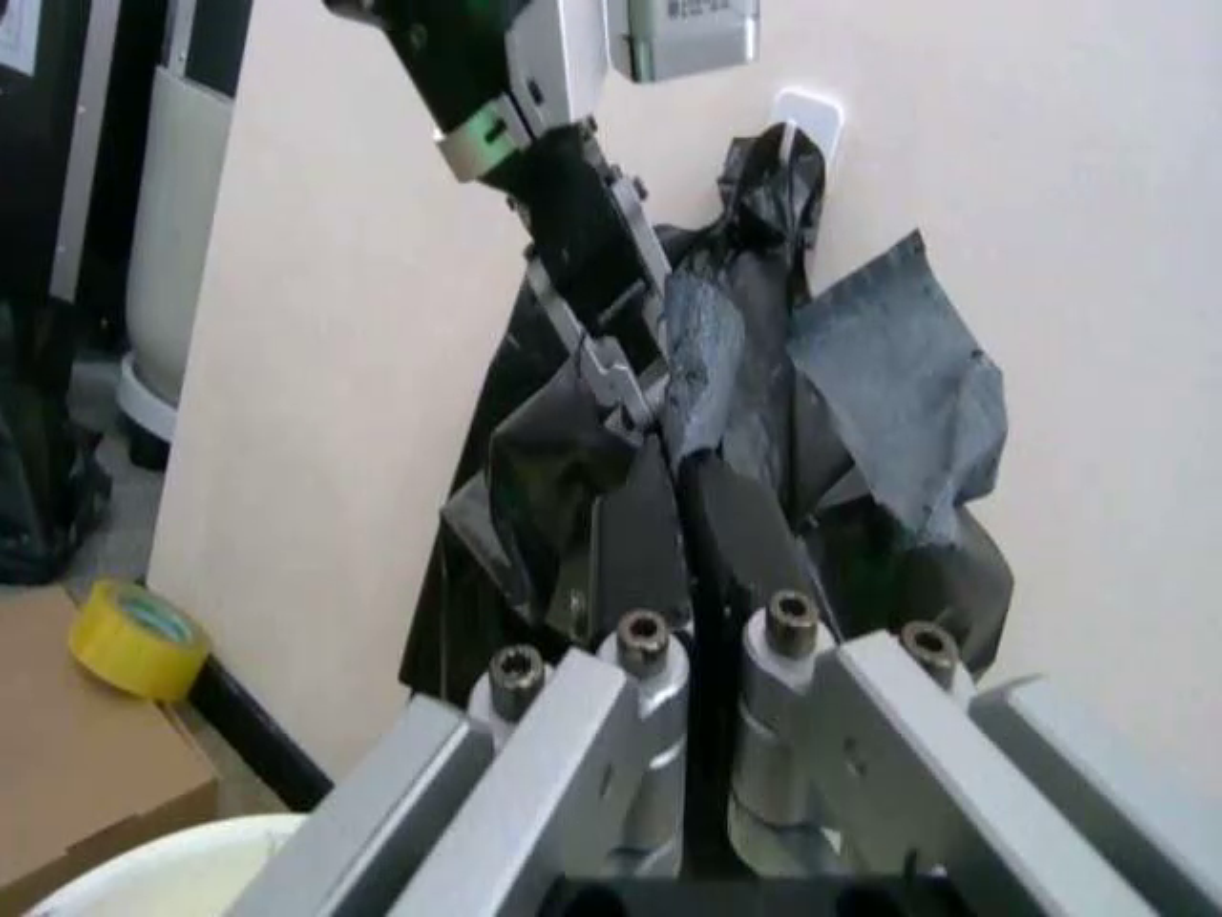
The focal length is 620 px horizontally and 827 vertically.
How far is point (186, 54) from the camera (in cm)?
115.7
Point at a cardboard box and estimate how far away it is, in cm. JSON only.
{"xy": [86, 776], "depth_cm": 53.0}
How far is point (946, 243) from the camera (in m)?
0.412
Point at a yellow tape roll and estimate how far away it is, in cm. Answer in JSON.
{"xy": [140, 639], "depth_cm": 61.7}
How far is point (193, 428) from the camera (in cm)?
72.2
